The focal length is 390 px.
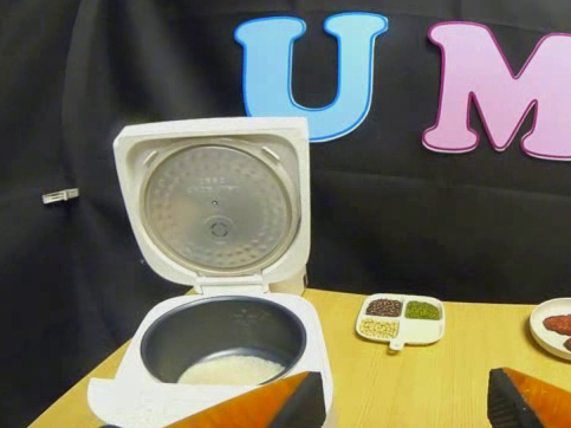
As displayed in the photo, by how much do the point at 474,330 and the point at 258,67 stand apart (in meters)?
0.74

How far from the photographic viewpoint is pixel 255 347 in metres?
0.52

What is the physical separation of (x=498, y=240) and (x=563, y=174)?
0.677 ft

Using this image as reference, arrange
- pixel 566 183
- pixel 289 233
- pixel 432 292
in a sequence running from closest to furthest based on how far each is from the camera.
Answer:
pixel 289 233 → pixel 566 183 → pixel 432 292

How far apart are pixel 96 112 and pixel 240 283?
0.71m

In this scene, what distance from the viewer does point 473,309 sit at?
2.161 ft

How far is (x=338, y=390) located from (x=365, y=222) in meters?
0.40

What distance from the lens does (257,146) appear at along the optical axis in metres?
0.42

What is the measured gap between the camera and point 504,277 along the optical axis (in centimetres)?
68.5

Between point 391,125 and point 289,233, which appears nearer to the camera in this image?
point 289,233

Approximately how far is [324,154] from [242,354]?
0.47m

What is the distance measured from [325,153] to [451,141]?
255mm

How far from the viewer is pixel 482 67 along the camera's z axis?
1.940ft

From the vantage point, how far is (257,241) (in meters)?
0.50

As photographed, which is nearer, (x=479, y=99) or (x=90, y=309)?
(x=479, y=99)

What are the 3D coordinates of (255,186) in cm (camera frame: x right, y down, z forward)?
(-3.6, -3.7, 45.2)

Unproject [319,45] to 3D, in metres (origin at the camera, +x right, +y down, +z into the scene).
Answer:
(0.050, -0.388, 0.705)

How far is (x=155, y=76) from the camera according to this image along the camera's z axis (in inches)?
32.97

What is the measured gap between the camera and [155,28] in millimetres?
807

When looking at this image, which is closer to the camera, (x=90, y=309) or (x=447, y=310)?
(x=447, y=310)

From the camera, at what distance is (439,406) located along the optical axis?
16.82 inches

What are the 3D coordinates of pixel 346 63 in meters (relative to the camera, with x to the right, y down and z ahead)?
(0.107, -0.341, 0.695)

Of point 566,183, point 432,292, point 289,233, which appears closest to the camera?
point 289,233
